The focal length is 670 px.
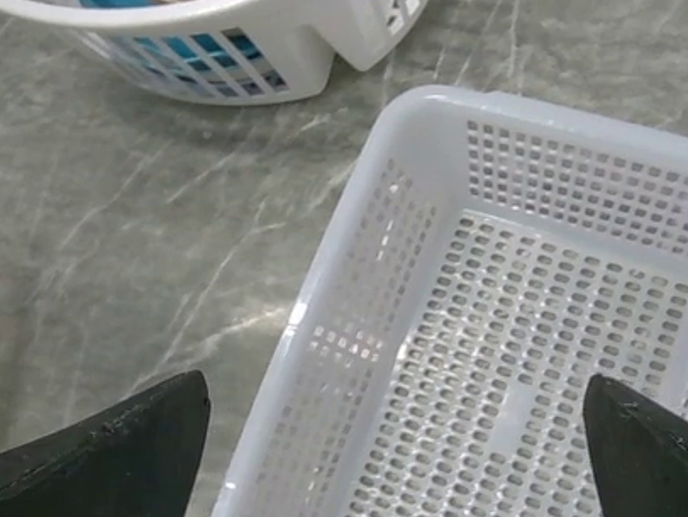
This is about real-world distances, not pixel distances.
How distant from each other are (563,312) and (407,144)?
15.9cm

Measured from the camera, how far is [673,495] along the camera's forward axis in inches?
3.64

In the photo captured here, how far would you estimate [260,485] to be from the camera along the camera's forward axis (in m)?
0.386

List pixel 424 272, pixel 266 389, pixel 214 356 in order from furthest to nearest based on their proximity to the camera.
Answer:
pixel 214 356
pixel 424 272
pixel 266 389

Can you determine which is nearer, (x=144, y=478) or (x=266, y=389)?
(x=144, y=478)

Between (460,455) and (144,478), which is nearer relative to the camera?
(144,478)

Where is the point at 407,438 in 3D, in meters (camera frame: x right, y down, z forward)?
(0.045, 0.128, 0.464)

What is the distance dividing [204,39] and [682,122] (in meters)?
0.343

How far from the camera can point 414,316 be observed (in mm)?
485

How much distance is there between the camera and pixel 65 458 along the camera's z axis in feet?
0.319

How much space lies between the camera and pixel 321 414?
16.71 inches

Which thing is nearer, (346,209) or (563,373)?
(346,209)

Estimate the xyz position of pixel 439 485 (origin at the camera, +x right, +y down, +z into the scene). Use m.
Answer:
(0.065, 0.156, 0.442)

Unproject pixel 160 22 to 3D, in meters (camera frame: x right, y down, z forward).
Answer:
(-0.110, -0.141, 0.426)

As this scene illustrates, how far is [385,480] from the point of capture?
0.455 meters

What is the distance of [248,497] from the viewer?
0.379m

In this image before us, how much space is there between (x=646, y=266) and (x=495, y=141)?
0.140 metres

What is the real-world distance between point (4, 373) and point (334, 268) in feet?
1.110

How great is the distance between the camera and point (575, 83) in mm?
504

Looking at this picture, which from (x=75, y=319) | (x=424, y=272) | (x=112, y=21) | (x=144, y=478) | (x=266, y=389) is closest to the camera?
(x=144, y=478)

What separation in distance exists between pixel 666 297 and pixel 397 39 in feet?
0.938

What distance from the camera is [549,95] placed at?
50.7 centimetres

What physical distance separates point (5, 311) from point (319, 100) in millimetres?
320
